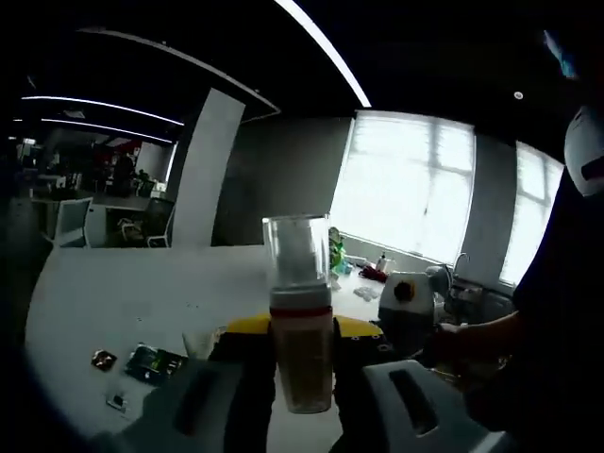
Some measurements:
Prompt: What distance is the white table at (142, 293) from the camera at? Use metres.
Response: ~0.500 m

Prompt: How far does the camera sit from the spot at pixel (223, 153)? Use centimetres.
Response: ~275.4 cm

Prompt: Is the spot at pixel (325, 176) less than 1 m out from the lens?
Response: no

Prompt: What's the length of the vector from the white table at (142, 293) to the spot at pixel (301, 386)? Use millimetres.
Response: ~727 mm

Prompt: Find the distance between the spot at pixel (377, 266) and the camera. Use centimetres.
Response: ~149.4 cm

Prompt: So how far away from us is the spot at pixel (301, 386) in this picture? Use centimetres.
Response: ~8.7 cm

